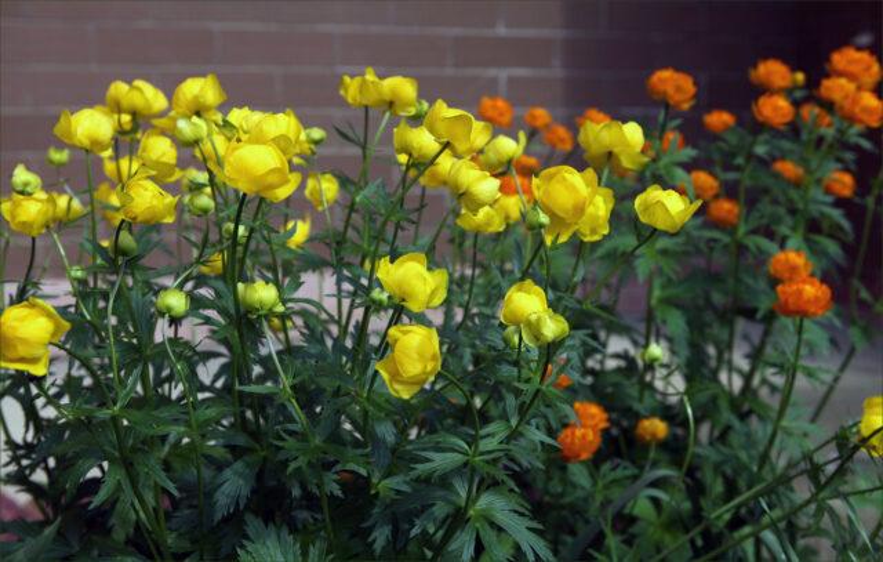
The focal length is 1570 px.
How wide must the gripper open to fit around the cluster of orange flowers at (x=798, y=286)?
1.7 inches
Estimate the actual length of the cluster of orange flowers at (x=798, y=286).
2.3 inches
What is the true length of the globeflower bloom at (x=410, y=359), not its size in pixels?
1.7 inches
